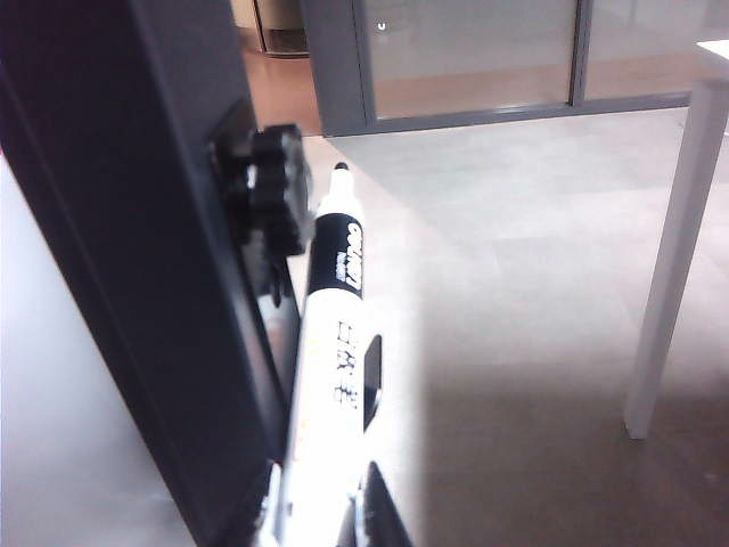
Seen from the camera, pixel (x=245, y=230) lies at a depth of 0.09 m.
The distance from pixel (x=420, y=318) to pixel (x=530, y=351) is 0.32 m.
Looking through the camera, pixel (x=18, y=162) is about 0.07 m away.
